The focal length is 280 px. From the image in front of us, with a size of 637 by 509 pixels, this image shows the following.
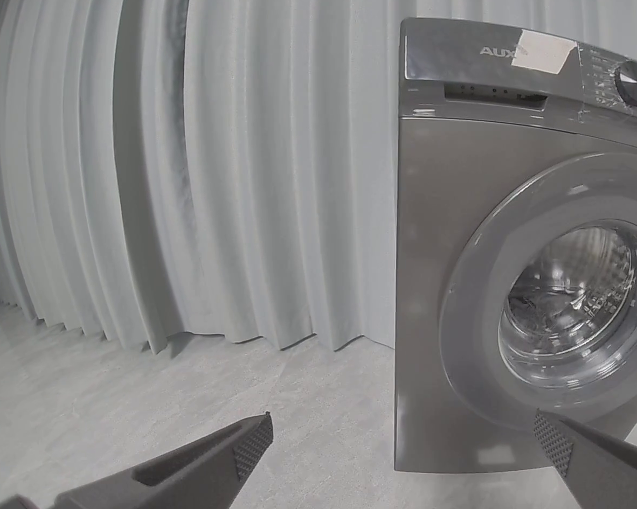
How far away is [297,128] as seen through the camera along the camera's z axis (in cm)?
83.4

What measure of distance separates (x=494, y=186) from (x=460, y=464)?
585 millimetres

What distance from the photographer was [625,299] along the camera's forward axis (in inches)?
11.62

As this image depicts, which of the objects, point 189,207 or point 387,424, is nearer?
point 387,424

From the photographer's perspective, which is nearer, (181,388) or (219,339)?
(181,388)

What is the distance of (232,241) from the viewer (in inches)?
40.36

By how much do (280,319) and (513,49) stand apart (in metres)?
1.007

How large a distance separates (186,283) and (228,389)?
17.06 inches

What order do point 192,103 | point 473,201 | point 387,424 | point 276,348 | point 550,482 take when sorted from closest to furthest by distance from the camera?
point 473,201
point 550,482
point 387,424
point 192,103
point 276,348

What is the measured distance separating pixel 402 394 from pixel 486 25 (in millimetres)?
550

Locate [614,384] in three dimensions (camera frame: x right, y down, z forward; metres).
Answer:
(0.538, 0.245, 0.296)

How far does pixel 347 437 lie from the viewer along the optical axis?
663mm

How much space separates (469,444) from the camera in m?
0.431

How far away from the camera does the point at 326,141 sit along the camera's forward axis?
806mm

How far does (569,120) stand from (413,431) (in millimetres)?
573

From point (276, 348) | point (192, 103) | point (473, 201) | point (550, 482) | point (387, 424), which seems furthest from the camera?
point (276, 348)

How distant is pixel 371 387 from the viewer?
82.6cm

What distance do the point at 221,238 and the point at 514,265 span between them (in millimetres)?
929

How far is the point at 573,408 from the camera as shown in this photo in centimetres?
33.3

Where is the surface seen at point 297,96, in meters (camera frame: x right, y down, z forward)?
(-0.082, -0.468, 0.798)

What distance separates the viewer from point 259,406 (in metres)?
0.814

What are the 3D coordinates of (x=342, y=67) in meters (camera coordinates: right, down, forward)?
(0.044, -0.557, 0.759)
